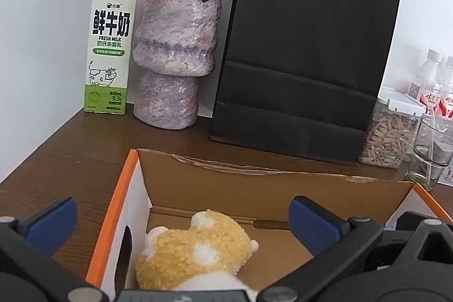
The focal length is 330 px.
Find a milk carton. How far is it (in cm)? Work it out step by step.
Pixel: (109, 51)
Edges: (88, 42), (131, 45)
Span in the image = sqrt((131 - 88)**2 + (45 - 42)**2) = 43 px
Real span ~ 7.1 cm
Depth = focal length * real span / span in the image = 330 * 7.1 / 43 = 54.5 cm
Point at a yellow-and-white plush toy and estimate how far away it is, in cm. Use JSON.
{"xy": [195, 251], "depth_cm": 21.4}
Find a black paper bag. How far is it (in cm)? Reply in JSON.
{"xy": [307, 51], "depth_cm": 47.2}
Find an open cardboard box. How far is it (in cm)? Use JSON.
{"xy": [231, 175], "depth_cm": 32.2}
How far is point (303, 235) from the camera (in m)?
0.120
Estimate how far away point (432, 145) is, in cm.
45.9
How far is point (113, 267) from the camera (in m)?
0.192
